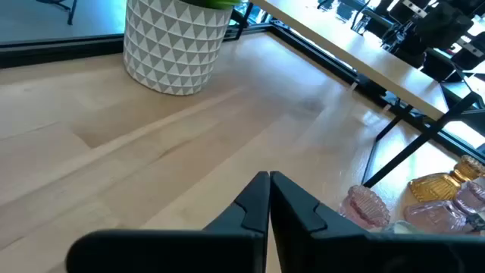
**Question:** Along the approach direction, how far must the gripper still advance to reach the white triangle-patterned pot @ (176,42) in millimetres? Answer in a sentence.
**Answer:** The white triangle-patterned pot is 217 millimeters ahead.

**Question:** Would the gripper have to move left or right to meet the white triangle-patterned pot? Tell me briefly.
**Answer:** Left for the white triangle-patterned pot.

